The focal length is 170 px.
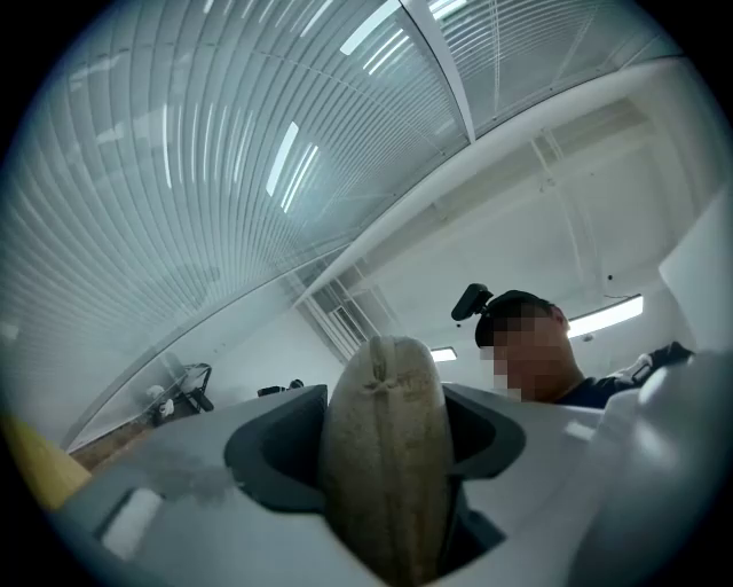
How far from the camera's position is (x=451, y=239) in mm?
1980

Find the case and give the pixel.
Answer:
[383,452]

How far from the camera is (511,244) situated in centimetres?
164.4

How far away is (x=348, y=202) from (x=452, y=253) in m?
1.786

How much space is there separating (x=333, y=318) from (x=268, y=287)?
7.101 ft

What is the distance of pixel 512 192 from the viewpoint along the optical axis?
53.62 inches

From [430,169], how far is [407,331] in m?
2.745

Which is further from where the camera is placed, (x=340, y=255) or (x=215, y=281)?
(x=340, y=255)

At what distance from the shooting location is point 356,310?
3.517 metres

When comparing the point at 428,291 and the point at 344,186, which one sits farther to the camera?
the point at 428,291

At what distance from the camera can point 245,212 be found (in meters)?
0.360

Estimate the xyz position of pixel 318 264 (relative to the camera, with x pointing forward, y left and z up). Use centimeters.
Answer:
(144.2, 45.4, 29.9)

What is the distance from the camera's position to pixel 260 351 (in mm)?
2575

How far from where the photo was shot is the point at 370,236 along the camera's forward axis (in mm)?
1694

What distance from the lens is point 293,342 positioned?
3.031 meters

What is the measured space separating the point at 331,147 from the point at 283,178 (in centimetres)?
14.1

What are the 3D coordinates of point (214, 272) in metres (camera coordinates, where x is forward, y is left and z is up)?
(0.465, 0.530, 0.090)

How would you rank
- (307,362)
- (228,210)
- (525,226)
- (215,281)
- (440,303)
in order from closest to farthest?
(228,210) < (215,281) < (525,226) < (440,303) < (307,362)
